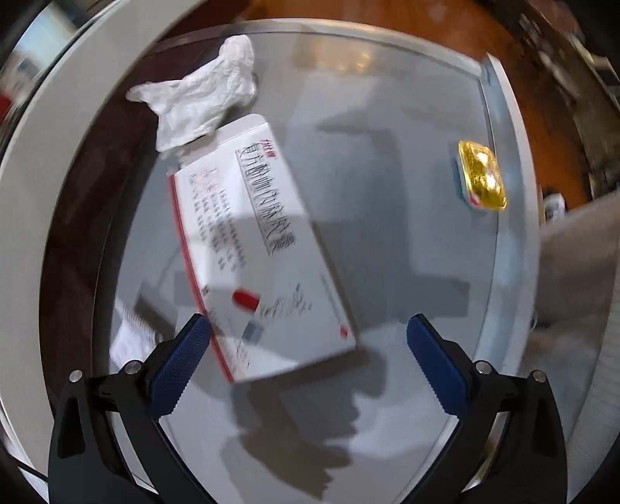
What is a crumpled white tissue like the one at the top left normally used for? It is used for wiping or cleaning up small messes.
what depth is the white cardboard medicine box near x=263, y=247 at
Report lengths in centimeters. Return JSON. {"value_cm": 14.3}
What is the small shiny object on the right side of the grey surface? A gold foil-wrapped item
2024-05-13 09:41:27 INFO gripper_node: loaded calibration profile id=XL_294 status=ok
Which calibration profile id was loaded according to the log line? XL_294
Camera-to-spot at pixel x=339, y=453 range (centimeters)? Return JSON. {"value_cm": 12.6}
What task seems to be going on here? The gripper seems to be reaching down to pick up an item from the grey surface.
